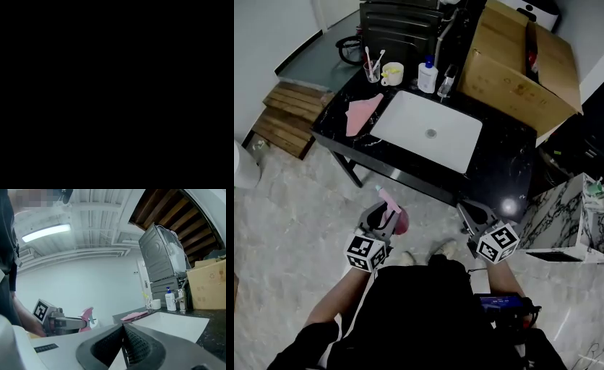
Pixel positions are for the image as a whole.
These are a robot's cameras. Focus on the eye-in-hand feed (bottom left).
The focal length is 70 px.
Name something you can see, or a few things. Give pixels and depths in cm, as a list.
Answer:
- pink spray bottle [87, 316]: 24.2 cm
- white sink [176, 325]: 33.7 cm

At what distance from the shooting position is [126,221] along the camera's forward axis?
147.3cm

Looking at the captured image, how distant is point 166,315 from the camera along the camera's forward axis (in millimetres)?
459

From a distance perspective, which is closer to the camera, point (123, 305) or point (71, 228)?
point (71, 228)

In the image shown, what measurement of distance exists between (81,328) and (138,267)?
2.904m

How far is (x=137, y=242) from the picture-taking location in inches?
85.51

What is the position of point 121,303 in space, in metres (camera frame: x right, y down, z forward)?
(0.289, 0.824, 2.411)

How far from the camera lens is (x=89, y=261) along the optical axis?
2580 millimetres

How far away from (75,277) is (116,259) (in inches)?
61.43

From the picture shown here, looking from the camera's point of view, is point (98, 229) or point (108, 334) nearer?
point (108, 334)

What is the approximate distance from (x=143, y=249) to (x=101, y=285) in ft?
5.652

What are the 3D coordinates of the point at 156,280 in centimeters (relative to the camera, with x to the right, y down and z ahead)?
(65.4, 0.1, 98.5)

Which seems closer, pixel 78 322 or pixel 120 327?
pixel 120 327

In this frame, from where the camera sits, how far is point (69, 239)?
199.9cm

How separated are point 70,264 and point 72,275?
419 mm

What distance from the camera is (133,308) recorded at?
2430mm

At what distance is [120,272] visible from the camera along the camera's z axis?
267.3 cm

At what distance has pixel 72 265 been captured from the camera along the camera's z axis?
8.080 ft
